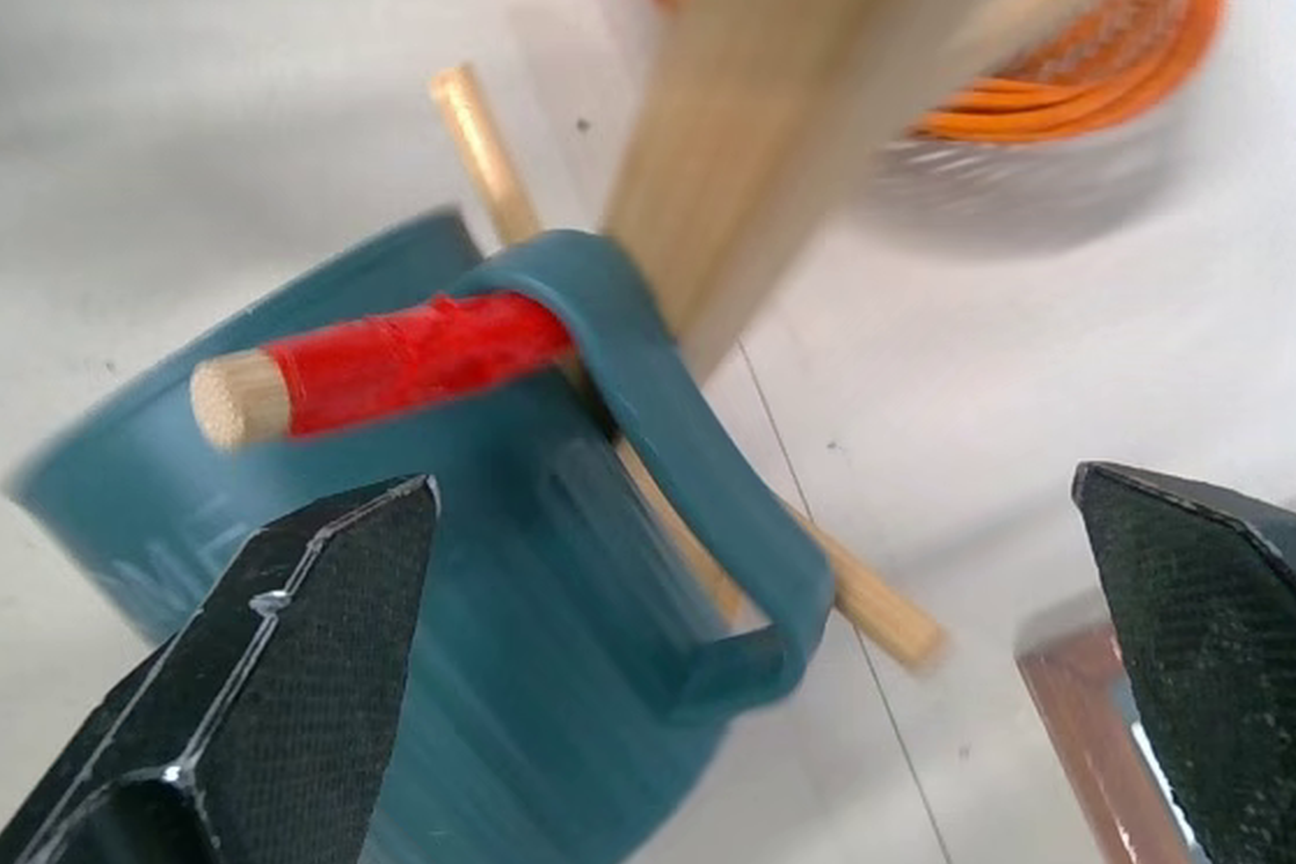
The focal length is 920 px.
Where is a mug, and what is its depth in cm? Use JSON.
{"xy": [580, 679], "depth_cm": 13.6}
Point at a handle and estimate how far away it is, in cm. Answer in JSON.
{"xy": [752, 515], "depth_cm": 12.4}
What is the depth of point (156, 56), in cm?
30.2
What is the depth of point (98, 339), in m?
0.266
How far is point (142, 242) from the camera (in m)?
0.279
